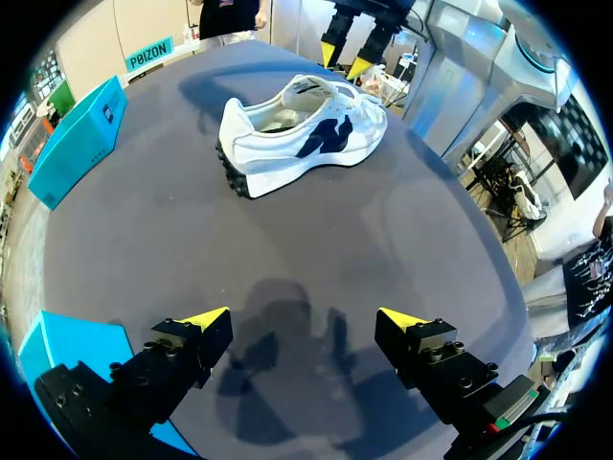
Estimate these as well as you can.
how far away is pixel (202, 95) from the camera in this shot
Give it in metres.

0.372 m.

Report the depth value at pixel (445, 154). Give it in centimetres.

61.3 cm.

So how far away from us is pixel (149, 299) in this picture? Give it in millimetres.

193 mm.

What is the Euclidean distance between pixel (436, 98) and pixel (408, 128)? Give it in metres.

0.342 m.

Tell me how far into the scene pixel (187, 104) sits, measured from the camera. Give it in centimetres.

35.4 cm.

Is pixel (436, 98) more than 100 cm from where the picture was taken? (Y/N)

N.

